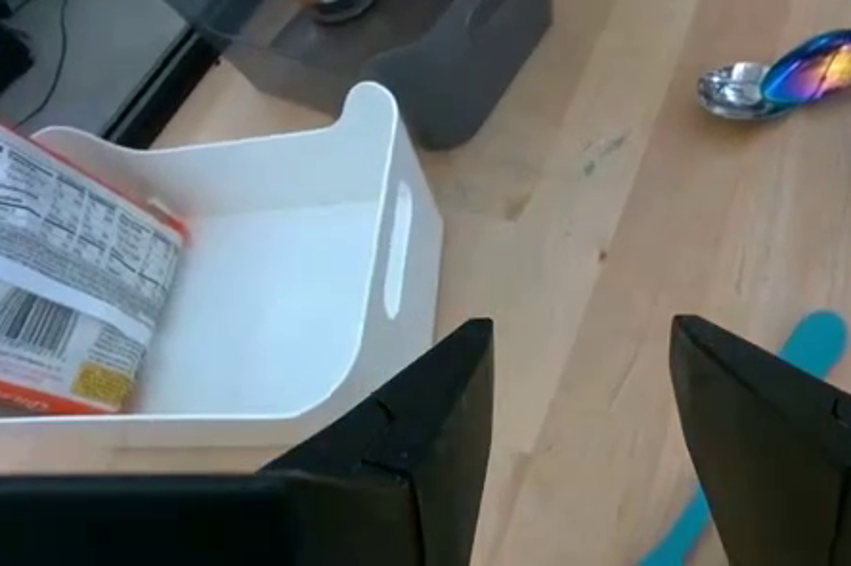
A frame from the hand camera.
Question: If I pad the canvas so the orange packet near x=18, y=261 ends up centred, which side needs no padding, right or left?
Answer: right

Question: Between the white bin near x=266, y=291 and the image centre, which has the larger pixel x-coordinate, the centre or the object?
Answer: the centre

